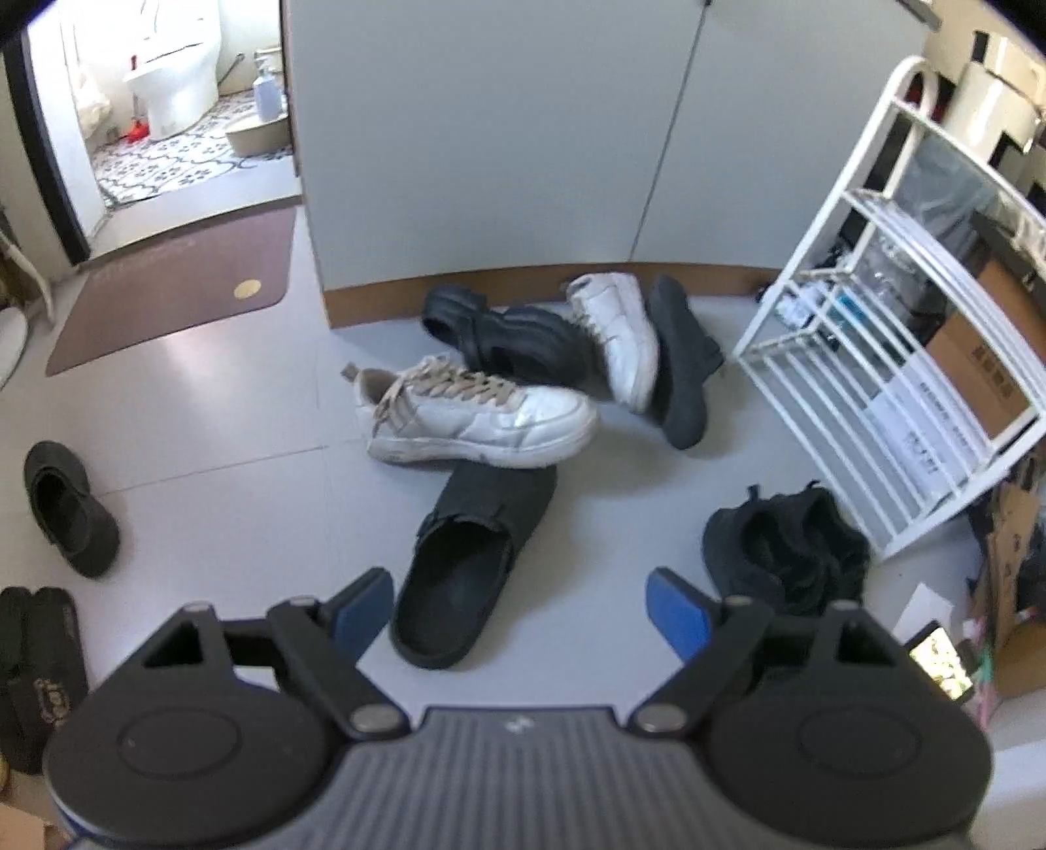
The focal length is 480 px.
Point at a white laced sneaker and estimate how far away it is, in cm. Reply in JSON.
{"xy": [471, 415], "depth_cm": 50.6}
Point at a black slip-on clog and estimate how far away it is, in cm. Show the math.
Position in the image: (468, 561)
Opposite edges: (408, 661), (509, 469)
Size in pixels = √((509 − 408)² + (661 − 469)²) = 217 px
True size ≈ 23.6 cm
Distance from the camera = focal length × true size ÷ size in pixels = 480 × 23.6 ÷ 217 = 52.2 cm
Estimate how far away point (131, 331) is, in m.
0.683
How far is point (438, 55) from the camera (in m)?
0.394
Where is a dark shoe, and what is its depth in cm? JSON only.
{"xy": [680, 365], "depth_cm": 63.4}
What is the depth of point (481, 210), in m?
0.604
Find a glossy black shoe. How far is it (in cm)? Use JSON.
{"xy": [499, 330], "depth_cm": 63.5}
